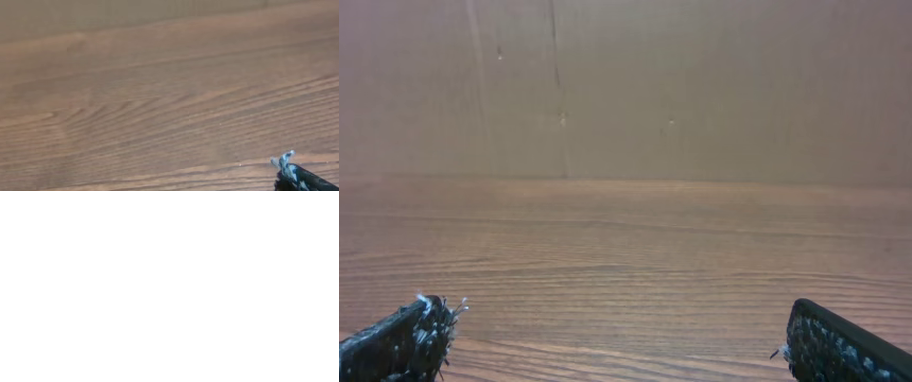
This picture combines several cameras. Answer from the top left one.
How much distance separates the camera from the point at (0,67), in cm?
49.2 cm
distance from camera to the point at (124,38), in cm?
55.0 cm
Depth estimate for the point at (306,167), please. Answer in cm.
30.9 cm
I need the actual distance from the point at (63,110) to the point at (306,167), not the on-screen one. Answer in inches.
10.9 in
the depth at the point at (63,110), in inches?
15.4 in
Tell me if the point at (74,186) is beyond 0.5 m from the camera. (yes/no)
No
